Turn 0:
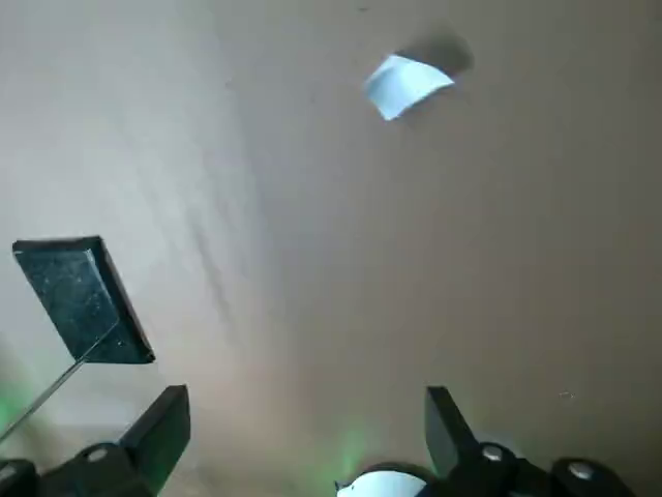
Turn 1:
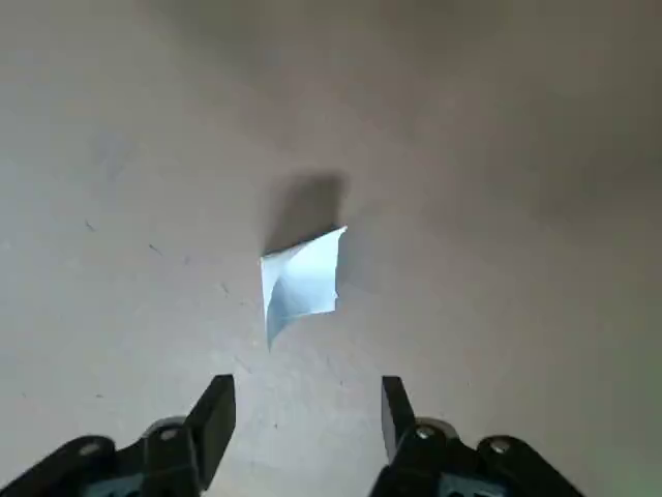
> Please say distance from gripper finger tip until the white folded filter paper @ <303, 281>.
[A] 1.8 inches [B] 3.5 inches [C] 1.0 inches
[B] 3.5 inches
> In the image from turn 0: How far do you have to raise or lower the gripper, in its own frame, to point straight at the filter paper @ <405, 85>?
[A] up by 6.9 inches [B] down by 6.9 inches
[A] up by 6.9 inches
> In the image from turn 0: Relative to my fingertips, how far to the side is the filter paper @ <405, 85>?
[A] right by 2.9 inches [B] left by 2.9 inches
[A] right by 2.9 inches
